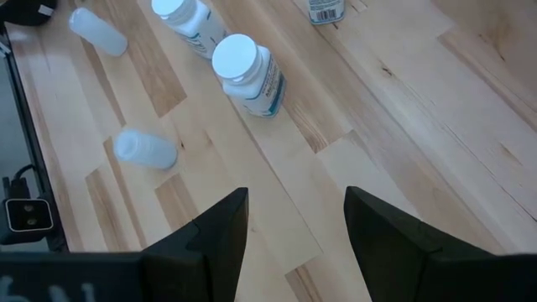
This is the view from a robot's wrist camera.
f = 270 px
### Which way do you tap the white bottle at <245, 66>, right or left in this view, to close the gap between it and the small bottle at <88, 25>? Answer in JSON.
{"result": "left"}

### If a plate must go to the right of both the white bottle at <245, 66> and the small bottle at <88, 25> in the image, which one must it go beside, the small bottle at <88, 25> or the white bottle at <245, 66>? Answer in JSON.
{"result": "the white bottle"}

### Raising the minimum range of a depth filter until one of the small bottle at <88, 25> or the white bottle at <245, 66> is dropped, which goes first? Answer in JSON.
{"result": "the white bottle"}

